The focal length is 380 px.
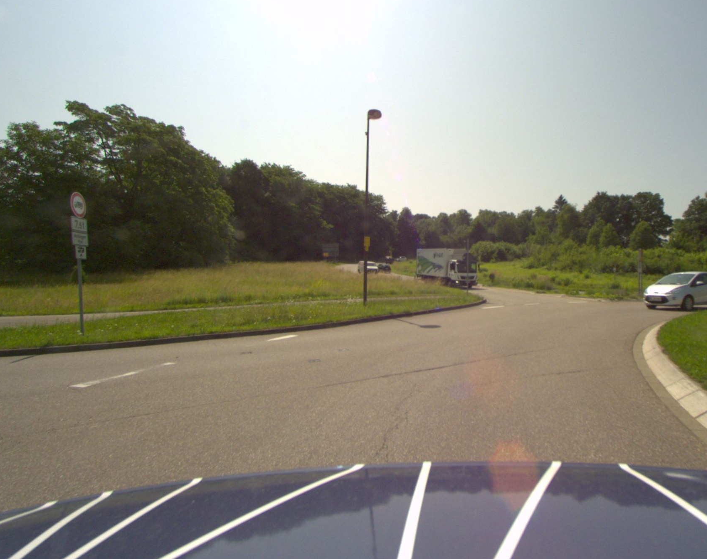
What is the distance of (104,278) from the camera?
41.8m

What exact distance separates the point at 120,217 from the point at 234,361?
5414cm

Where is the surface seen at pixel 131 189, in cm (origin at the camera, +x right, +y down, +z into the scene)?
(-2857, -1208, 5818)

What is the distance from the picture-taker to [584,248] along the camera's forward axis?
5246cm

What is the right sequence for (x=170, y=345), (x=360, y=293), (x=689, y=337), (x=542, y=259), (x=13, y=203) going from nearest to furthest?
(x=689, y=337), (x=170, y=345), (x=360, y=293), (x=13, y=203), (x=542, y=259)

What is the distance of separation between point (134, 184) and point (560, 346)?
59.9 metres

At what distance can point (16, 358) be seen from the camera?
8.92 m

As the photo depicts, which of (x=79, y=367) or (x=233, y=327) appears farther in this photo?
(x=233, y=327)

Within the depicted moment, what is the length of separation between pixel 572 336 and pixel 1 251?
57.1 m

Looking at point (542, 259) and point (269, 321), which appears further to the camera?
point (542, 259)

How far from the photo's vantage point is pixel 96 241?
47606 millimetres

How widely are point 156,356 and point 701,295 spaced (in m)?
17.3

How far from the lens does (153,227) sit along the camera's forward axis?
164ft

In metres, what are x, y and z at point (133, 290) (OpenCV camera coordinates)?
(-13.59, 0.69, 28.10)

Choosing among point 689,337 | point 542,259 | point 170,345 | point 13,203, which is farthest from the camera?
point 542,259

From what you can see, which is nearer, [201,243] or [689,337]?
[689,337]

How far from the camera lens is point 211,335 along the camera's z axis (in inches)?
396

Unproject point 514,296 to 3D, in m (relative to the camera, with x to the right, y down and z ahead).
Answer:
(10.72, 1.16, 23.63)

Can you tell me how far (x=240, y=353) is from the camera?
28.7 ft

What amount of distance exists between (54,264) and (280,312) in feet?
143

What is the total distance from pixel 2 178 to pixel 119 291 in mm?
27235

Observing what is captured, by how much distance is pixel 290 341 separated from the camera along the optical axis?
9969 mm

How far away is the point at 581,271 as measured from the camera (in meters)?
43.8
